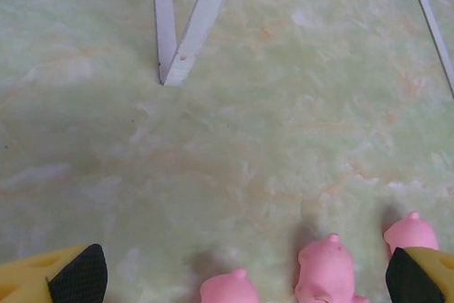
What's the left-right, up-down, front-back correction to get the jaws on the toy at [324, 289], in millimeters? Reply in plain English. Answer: 39 mm right, 91 mm down and 54 mm forward, relative to the hand.
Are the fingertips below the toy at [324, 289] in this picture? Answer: No.
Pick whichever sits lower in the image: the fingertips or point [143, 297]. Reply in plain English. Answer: Point [143, 297] is lower in the image.
